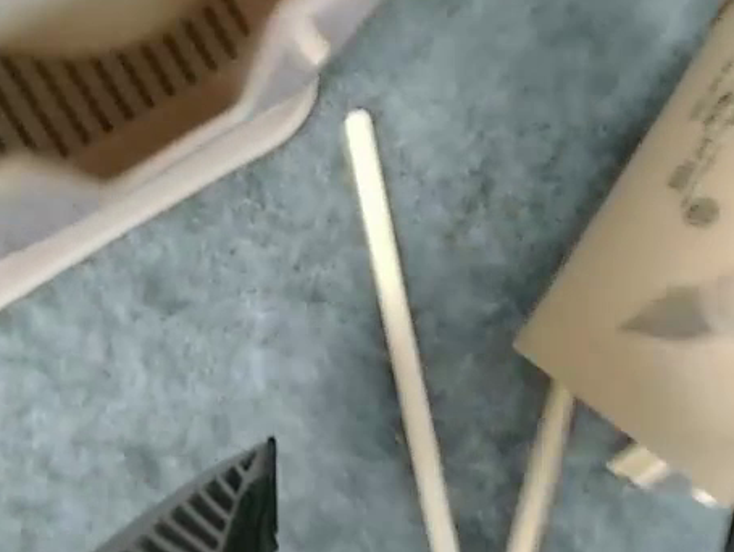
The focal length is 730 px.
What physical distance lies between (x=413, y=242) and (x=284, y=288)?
2.9 cm

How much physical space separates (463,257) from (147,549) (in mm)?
90

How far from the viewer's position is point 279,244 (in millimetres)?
149

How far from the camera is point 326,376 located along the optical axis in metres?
0.161

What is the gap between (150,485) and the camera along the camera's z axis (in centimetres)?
16.3

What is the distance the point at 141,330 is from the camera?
15.1 cm

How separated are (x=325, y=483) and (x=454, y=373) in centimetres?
4.0

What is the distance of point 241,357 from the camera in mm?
156

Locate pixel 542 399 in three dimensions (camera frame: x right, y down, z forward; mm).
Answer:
(40, 28, 172)

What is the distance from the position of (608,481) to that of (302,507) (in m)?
0.074

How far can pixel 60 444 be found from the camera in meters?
0.157

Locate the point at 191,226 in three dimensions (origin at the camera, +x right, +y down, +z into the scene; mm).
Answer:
(-35, -10, 145)

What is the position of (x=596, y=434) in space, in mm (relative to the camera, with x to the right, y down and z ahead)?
(54, 37, 177)

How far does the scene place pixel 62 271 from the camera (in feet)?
0.472

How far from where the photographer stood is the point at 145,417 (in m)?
0.158

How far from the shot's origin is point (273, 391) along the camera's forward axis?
0.160 metres

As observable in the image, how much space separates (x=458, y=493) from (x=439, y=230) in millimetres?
67
